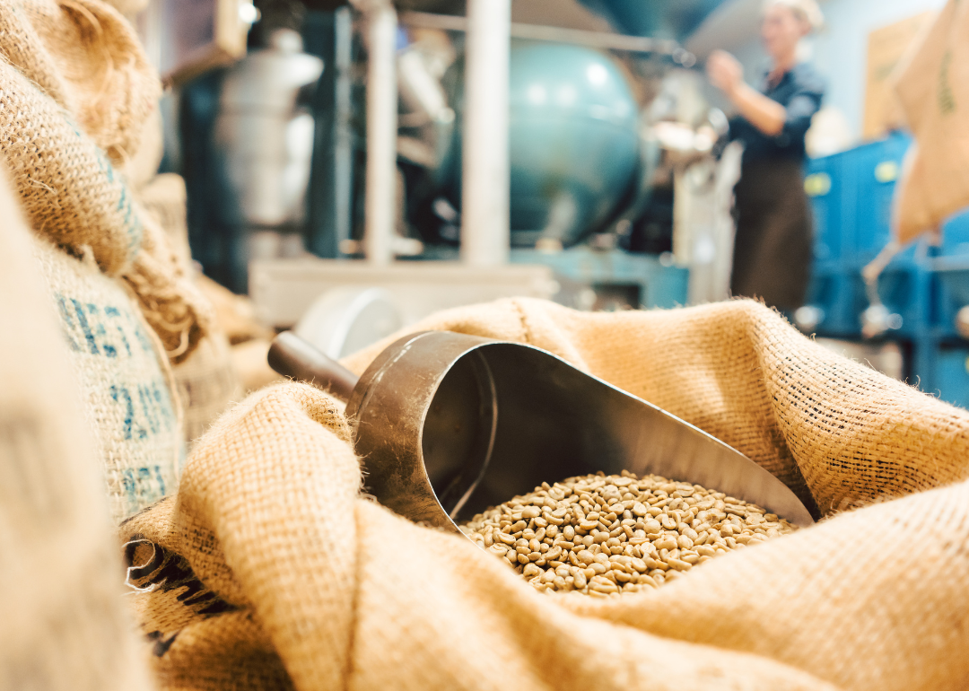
Which is at less depth: the burlap sack located at (117,380) or the metal pipe located at (554,35)?
=> the burlap sack
